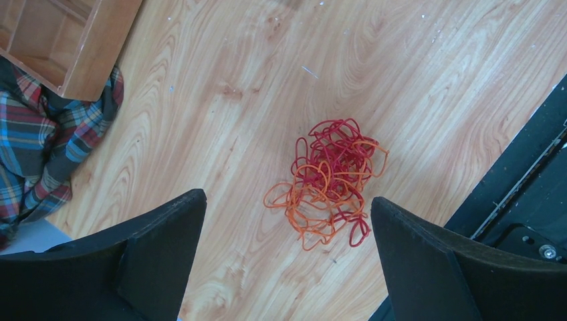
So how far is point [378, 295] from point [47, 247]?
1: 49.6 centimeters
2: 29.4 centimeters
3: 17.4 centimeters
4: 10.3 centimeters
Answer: 1
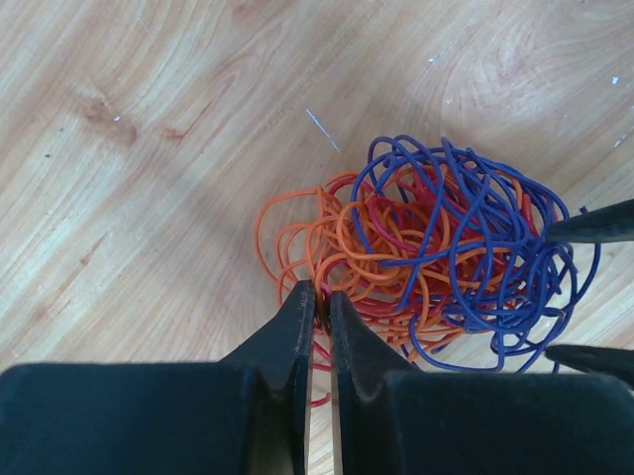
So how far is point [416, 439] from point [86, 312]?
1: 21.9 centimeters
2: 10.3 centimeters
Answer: 1
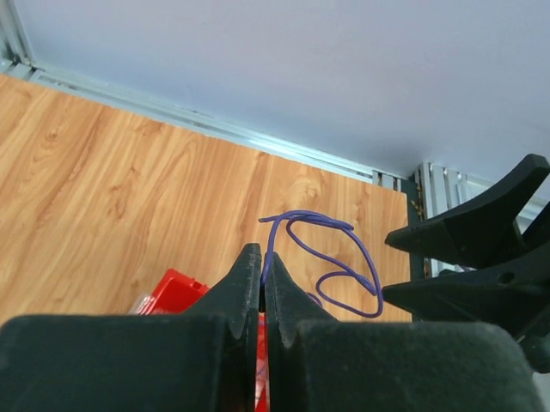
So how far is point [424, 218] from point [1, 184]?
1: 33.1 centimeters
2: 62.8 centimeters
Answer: 2
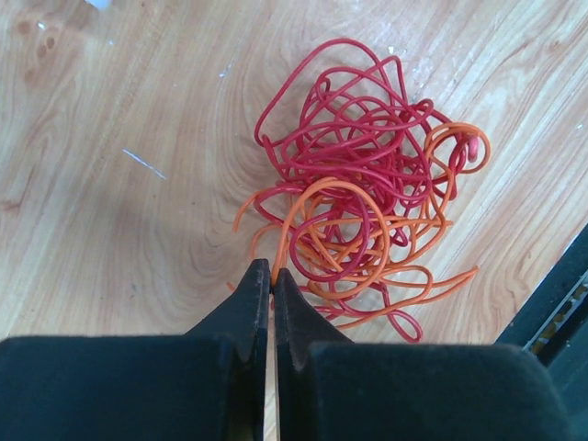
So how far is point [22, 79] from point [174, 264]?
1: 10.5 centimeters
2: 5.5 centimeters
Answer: 1
